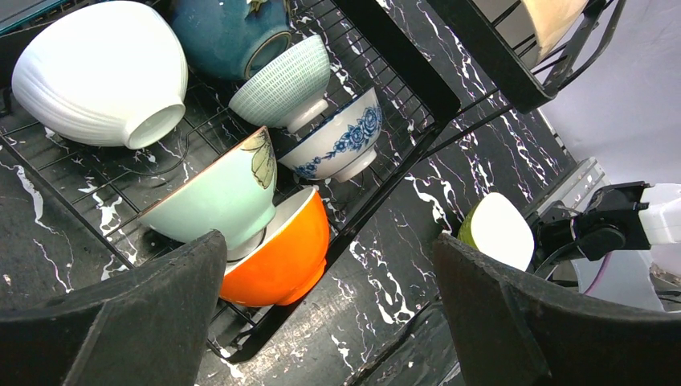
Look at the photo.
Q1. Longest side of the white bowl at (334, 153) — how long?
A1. Probably 9.2 centimetres.

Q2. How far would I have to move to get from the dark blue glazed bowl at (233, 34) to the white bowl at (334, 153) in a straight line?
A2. Close to 13.0 centimetres.

